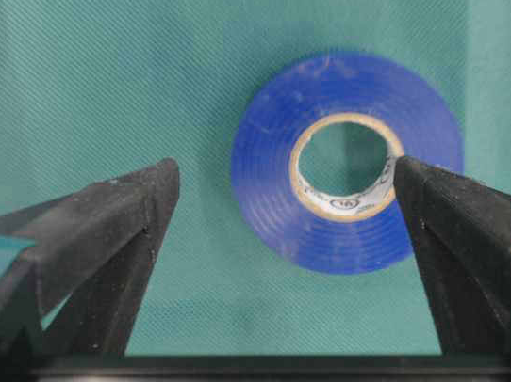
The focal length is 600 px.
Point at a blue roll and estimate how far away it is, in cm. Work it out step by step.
Pixel: (354, 233)
Edges: (282, 256), (400, 66)
Size in the image = sqrt((400 - 282)**2 + (256 - 66)**2) = 224 px
Actual size ~ 7.4 cm
Depth = focal length * actual size / size in the image = 600 * 7.4 / 224 = 19.8 cm
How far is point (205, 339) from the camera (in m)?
0.230
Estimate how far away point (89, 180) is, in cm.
21.6
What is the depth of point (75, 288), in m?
0.102
